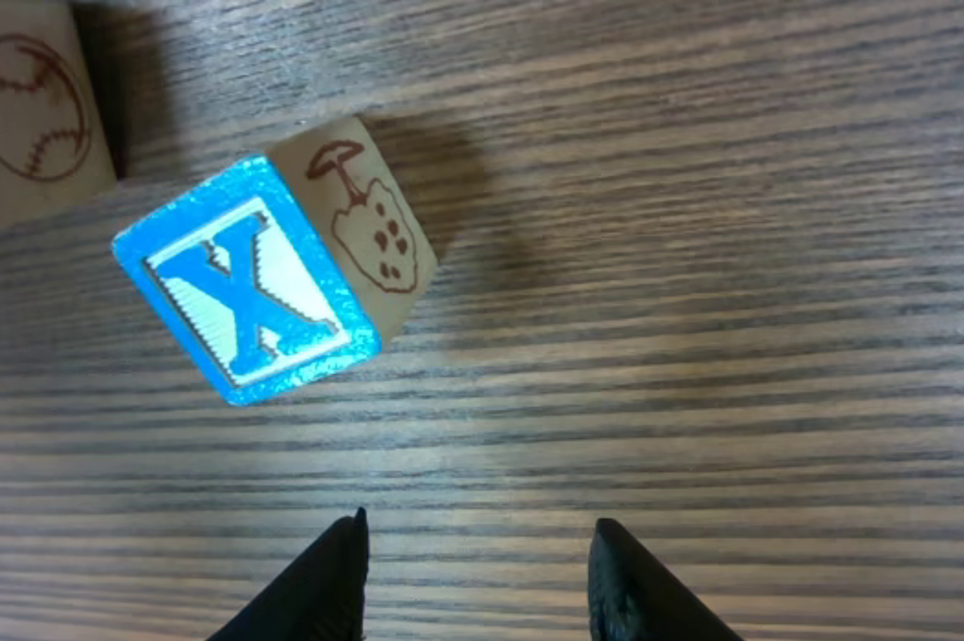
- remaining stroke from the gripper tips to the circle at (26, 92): 22 millimetres.
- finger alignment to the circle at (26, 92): 67 millimetres to the left, 67 millimetres up.
